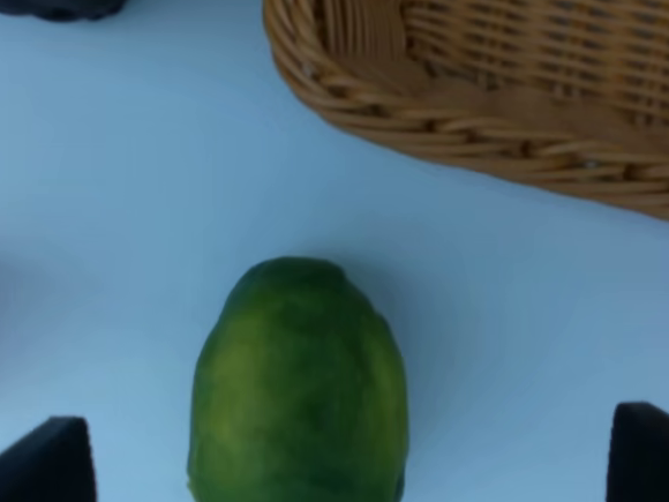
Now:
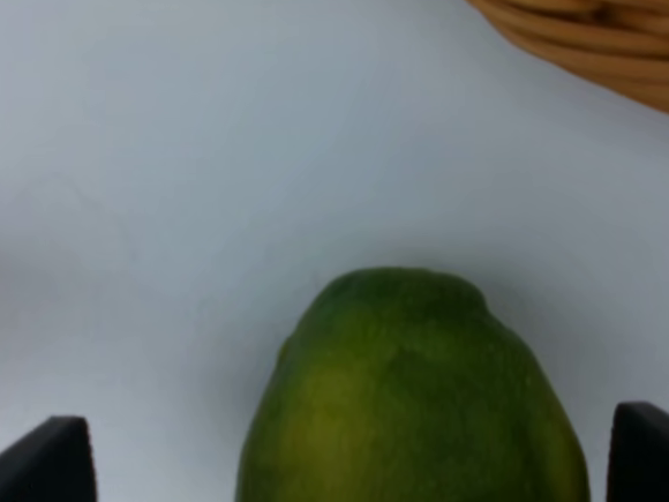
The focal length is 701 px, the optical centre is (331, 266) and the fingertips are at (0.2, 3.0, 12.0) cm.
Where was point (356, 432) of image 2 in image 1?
[257, 351]
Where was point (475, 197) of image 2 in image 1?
[351, 213]
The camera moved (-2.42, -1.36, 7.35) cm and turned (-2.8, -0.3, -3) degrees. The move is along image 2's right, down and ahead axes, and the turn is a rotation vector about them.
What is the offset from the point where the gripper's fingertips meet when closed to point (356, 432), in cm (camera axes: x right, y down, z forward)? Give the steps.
Match in image 1: (257, 351)
Lens distortion: small
Without the rotation = (257, 351) rotated by (2.8, 0.3, 3) degrees = (258, 313)
Disparity in y = 313 - 432 = -119 px
Pixels from centre = 313 - 266 = 47 px
Depth = (focal length * move down - pixels from centre * move ahead) / disparity = (701 * (-1.36) - 47 * 7.35) / (-119) = (-953.36 - 345.45) / (-119) = -1298.81 / (-119) = 10.9 cm
Right of the camera = (x - centre x) * depth / focal length = (356 - 331) * 10.9 / 701 = 0.4 cm
Down from the camera = (y - centre y) * depth / focal length = (432 - 266) * 10.9 / 701 = 2.6 cm
Offset = (right, down, depth) - fingertips = (0.4, 2.6, 10.9) - (0.2, 3.0, 12.0) = (0.2, -0.4, -1.1) cm
Between the fingers? yes
